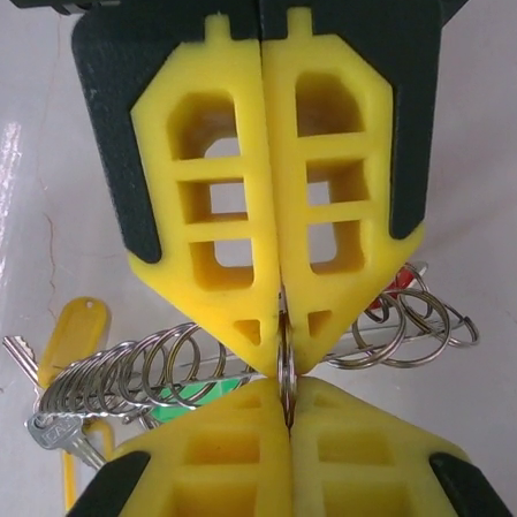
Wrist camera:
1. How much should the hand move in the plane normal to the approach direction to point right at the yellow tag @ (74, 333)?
You'd move 10.6 cm to the left and 6.9 cm down.
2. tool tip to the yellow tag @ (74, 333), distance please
The gap is 16.7 cm.
